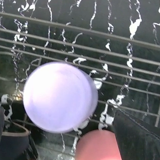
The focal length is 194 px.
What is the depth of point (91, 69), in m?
0.314
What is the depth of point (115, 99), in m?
0.308
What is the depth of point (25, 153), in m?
0.188
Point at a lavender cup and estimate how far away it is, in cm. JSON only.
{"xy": [59, 97], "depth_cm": 16.6}
